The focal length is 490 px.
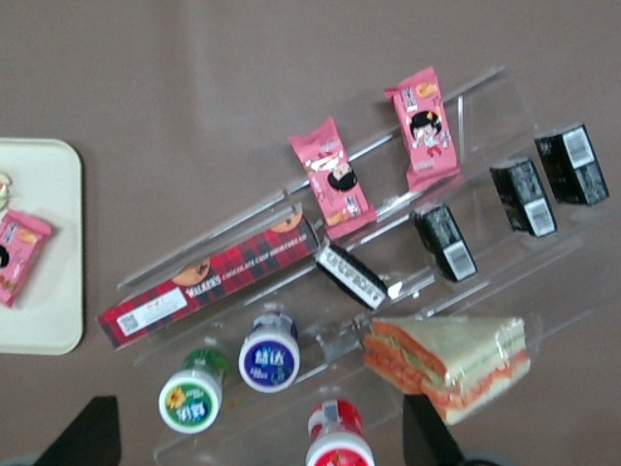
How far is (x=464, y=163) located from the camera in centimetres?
58.5

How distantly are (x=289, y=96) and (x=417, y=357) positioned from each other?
345 mm

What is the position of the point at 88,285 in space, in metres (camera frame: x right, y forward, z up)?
(-0.277, 0.593, -0.066)

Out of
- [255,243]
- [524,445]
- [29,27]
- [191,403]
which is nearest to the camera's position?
[191,403]

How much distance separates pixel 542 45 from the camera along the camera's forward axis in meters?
0.575

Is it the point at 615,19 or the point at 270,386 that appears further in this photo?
the point at 615,19

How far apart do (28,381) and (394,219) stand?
0.505m

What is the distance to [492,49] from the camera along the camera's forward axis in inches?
22.64

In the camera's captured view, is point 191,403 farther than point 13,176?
No

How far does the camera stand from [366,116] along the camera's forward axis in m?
0.580

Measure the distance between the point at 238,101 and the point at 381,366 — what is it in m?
0.346

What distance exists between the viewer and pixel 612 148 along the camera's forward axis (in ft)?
1.924

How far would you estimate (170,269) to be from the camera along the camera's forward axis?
585 millimetres

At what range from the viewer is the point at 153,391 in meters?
0.606

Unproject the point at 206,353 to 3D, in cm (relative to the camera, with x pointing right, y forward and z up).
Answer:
(-11.0, 50.7, -12.7)

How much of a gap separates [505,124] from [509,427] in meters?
0.378

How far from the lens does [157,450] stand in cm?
60.7
